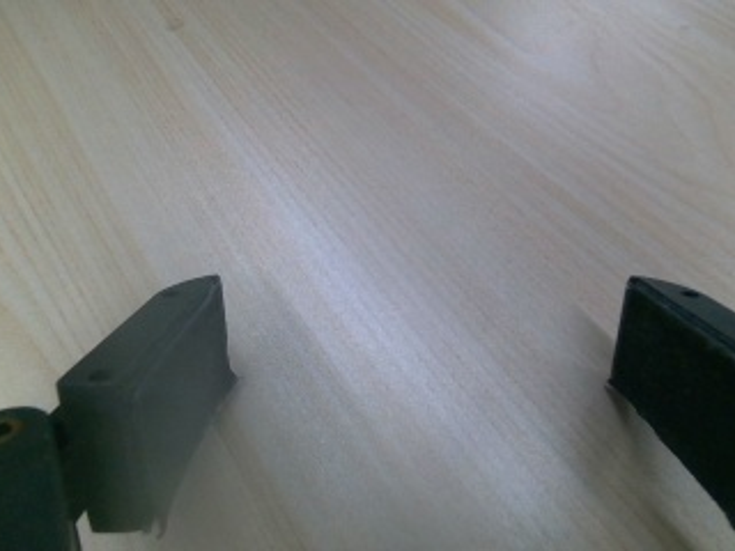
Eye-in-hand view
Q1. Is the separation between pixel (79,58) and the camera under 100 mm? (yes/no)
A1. no

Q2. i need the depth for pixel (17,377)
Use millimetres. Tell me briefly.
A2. The distance between the lens and pixel (17,377) is 104 mm.

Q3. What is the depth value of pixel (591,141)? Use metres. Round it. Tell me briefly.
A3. In camera coordinates, pixel (591,141) has a depth of 0.13 m.

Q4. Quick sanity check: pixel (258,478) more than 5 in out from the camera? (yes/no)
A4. no

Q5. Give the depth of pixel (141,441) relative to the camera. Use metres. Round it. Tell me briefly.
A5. Pixel (141,441) lies at roughly 0.06 m from the camera.

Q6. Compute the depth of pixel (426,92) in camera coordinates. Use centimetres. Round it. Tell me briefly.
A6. In this image, the depth of pixel (426,92) is roughly 14 cm.

